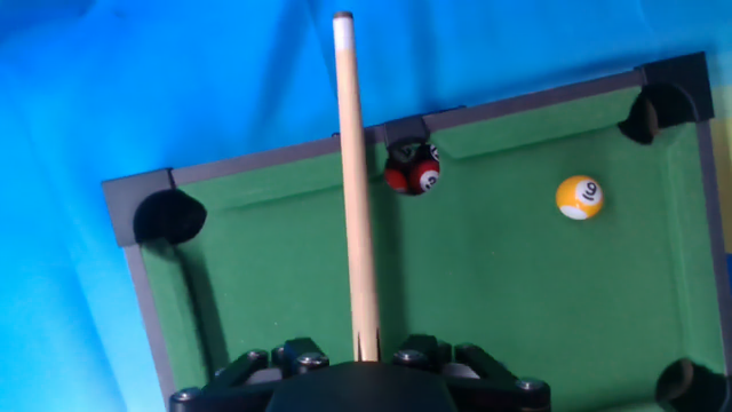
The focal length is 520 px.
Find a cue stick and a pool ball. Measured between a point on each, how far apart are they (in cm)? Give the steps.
Cue stick: at (361, 276), depth ≈ 29.1 cm
Pool ball: at (580, 200), depth ≈ 29.6 cm
Offset in the image plane ≈ 13.2 cm
Depth offset = 29.6 - 29.1 = 0.5 cm
Total distance = √(offset in the image plane² + depth offset²) = √(13.2² + 0.5²) = 13.2 cm
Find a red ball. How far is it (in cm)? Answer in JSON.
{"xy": [426, 173], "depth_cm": 33.7}
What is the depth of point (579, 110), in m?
0.298
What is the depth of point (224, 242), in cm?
31.7
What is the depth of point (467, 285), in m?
0.324
